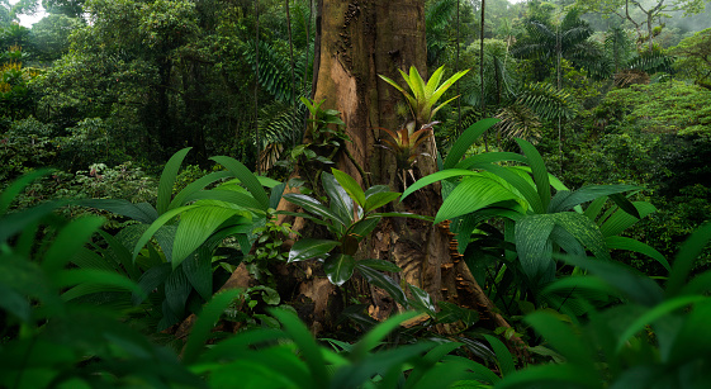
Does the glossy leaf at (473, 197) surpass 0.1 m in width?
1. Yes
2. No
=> 1
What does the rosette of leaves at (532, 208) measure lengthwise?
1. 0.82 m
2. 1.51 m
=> 2
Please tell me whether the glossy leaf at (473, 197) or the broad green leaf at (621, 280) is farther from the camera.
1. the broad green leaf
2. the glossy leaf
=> 2
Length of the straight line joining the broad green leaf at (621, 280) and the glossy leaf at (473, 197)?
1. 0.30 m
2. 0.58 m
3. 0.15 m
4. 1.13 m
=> 4
